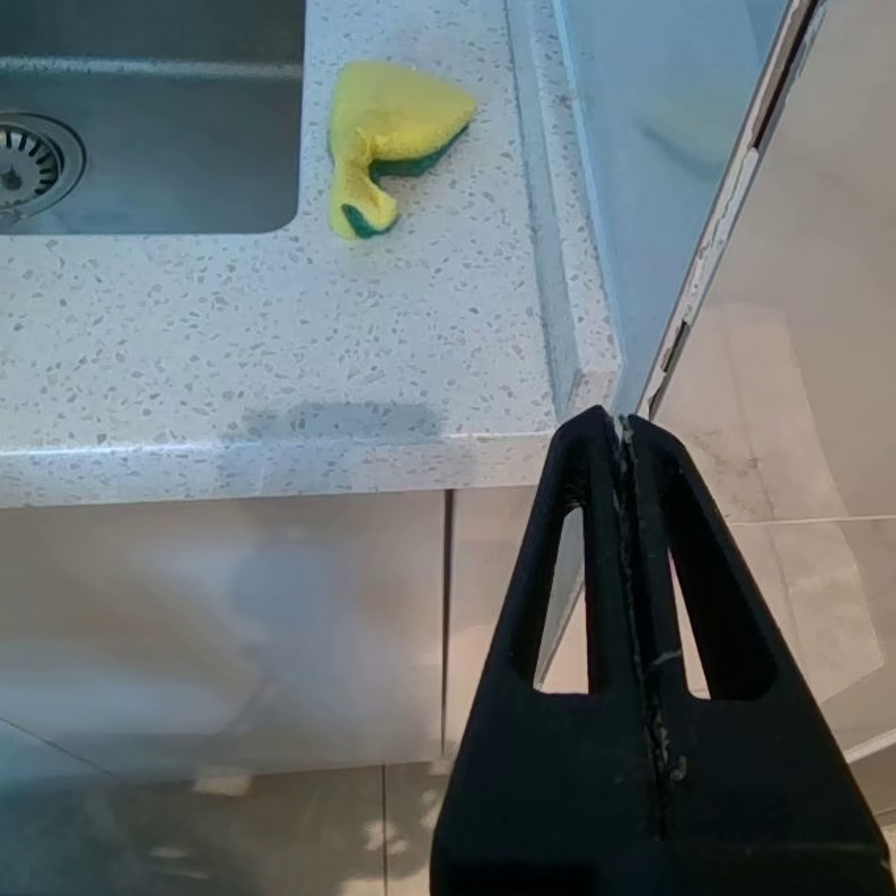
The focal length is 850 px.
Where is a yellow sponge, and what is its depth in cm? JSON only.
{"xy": [402, 113], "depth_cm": 34.0}
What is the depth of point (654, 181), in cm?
23.0
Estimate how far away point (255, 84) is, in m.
0.67
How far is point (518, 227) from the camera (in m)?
0.34
